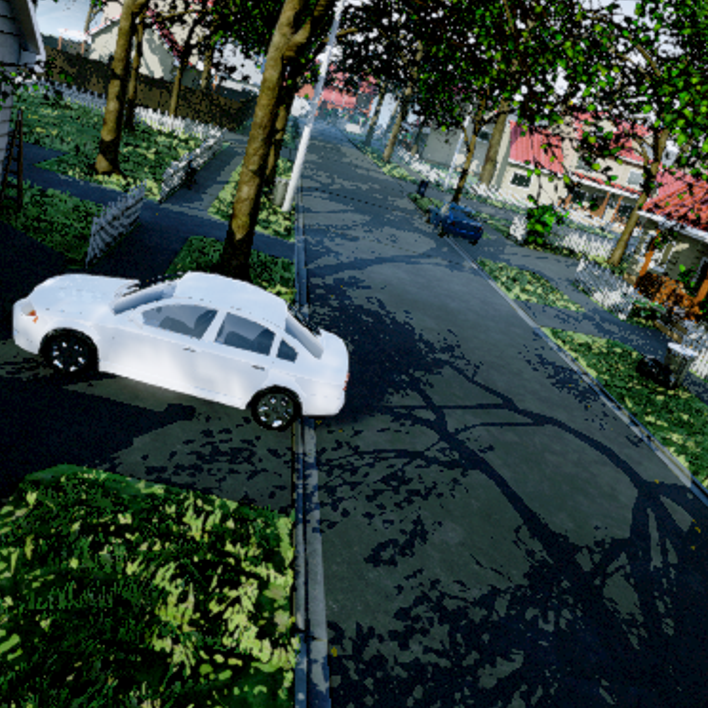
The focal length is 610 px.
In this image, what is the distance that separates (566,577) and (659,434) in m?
6.22

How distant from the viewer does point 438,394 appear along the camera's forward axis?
11.2m

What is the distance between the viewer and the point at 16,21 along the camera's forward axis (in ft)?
30.8

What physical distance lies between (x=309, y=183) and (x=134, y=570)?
26286 mm

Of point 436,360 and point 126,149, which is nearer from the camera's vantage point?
point 436,360

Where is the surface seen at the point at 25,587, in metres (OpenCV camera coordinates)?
(-2.66, 1.83, 5.25)

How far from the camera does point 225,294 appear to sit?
832 centimetres

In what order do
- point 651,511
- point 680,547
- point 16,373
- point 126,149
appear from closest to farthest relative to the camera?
point 16,373
point 680,547
point 651,511
point 126,149

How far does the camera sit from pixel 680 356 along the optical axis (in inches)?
593

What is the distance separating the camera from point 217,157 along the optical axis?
28537 mm

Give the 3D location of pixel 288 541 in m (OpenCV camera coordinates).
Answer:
(-0.70, 1.90, 6.81)

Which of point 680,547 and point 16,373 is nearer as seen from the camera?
point 16,373

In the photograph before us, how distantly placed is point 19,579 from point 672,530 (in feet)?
27.6

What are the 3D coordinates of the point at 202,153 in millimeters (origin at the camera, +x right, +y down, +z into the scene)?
(-6245, -8322, 23902)

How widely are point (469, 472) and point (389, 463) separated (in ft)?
4.07

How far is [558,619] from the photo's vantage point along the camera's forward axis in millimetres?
6988

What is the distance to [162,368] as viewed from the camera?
8.01 m

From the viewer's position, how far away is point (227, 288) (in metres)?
8.54

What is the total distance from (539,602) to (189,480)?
13.2ft

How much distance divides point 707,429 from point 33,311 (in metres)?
12.9

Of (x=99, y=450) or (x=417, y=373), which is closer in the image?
(x=99, y=450)

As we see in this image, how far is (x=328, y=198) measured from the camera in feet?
89.1

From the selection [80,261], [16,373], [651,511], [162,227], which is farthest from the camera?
[162,227]
